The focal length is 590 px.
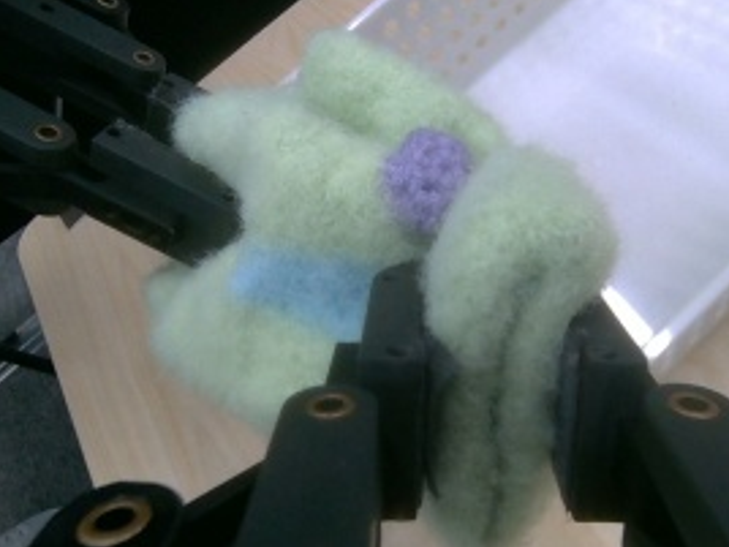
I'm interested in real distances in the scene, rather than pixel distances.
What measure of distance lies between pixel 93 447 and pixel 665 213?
1.077 feet

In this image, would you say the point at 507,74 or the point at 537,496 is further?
the point at 507,74

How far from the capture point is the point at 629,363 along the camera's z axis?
68mm

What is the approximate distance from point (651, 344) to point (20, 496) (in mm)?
1348

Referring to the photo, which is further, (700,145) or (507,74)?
(507,74)

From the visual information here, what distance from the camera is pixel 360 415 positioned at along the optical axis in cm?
6.4

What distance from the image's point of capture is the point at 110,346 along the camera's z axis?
0.37 m

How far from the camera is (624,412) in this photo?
6.9 cm

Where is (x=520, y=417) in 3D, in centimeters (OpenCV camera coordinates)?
(2.1, 2.0, 7.9)

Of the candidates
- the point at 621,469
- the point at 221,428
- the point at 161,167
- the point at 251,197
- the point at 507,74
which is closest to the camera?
the point at 621,469

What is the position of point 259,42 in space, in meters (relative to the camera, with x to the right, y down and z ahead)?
(-0.076, -0.172, 0.445)

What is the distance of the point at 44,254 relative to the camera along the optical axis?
0.44m

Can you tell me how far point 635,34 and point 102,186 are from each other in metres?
0.30

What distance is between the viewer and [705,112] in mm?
282

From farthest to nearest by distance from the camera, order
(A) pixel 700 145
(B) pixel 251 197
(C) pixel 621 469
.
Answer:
(A) pixel 700 145 → (B) pixel 251 197 → (C) pixel 621 469

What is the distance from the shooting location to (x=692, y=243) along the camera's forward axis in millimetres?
257

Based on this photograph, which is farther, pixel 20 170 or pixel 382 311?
pixel 20 170

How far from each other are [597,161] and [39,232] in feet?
1.27

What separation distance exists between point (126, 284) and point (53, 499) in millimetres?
987

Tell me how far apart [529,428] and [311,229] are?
4.3 cm

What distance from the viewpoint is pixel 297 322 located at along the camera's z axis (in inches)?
3.73

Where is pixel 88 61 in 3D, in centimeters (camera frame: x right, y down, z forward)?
(-6.8, -5.3, 15.3)

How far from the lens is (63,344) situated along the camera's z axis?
0.39 meters
